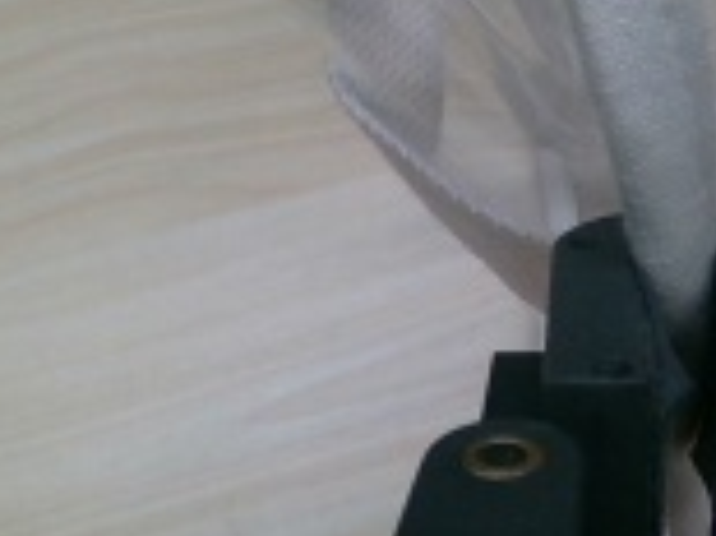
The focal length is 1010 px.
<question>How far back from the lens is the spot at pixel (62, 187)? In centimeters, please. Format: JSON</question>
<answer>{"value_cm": 31.1}</answer>
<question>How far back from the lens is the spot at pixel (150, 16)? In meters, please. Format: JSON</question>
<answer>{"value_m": 0.332}</answer>
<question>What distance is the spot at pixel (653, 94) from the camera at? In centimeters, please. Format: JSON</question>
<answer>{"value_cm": 8.6}</answer>
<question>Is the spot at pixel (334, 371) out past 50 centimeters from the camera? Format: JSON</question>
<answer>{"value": false}</answer>
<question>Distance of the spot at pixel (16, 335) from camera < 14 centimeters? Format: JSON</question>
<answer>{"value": false}</answer>
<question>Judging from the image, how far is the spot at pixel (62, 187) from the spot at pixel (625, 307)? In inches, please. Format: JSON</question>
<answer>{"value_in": 9.7}</answer>
